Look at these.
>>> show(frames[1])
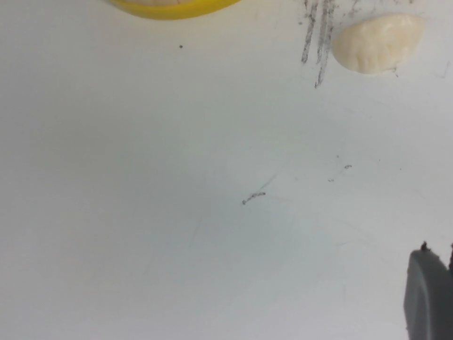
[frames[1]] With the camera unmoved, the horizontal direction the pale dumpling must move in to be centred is left.
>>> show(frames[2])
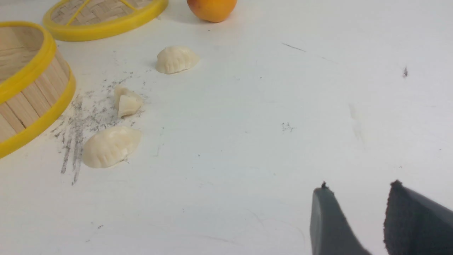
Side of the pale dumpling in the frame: left.
